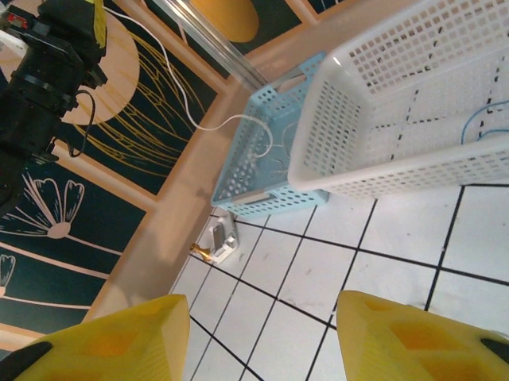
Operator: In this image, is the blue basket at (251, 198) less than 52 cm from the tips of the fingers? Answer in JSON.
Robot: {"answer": true}
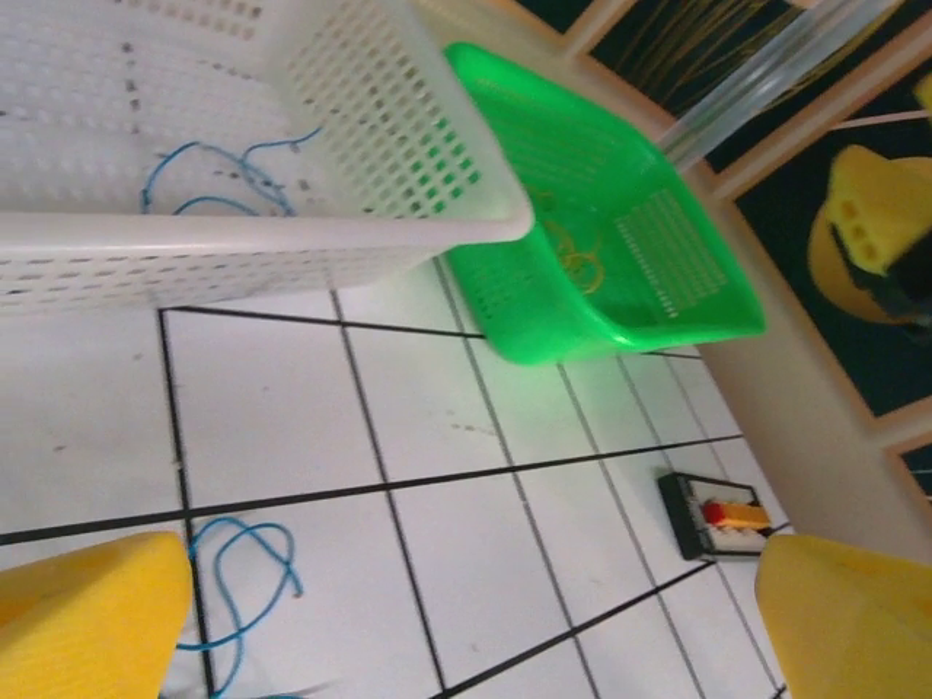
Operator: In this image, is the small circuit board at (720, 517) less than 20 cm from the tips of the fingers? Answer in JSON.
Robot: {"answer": false}
